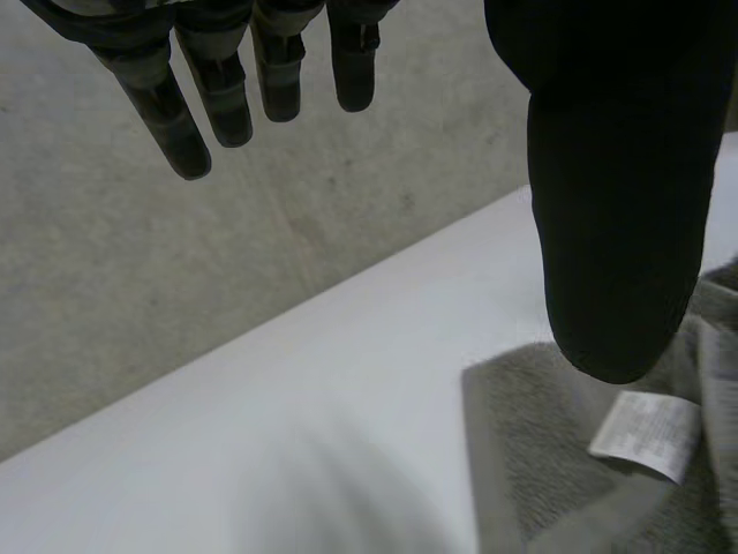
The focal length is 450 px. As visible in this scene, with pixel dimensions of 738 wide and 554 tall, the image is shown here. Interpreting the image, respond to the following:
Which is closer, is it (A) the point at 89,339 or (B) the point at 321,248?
(A) the point at 89,339

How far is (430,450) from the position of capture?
302 millimetres

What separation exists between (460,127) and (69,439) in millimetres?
737

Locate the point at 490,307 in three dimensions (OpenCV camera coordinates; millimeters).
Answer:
(126, 28, 473)

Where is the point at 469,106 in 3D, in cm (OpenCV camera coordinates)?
(17.4, -30.4, 78.7)

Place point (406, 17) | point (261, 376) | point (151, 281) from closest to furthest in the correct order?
point (261, 376)
point (151, 281)
point (406, 17)

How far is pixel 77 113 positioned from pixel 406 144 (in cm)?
46.2

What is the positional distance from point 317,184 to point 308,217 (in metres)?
0.053

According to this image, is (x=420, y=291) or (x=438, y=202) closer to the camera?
(x=420, y=291)

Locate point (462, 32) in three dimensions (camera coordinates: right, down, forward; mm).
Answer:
(157, -419, 760)

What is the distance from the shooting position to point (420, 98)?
0.744 meters

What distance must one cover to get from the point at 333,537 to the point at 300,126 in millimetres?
558

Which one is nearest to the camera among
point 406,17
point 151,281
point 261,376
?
point 261,376

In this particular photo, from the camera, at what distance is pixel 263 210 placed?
25.97 inches

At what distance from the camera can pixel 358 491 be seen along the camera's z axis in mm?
291

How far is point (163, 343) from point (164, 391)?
7.7 cm

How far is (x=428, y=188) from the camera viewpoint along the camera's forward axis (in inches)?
30.50

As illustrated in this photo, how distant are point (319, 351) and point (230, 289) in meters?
0.212

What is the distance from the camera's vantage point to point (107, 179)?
0.569 metres

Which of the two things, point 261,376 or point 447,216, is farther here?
point 447,216

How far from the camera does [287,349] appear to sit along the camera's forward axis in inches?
21.77

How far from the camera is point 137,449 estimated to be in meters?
0.460

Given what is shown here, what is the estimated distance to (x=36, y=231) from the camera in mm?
545
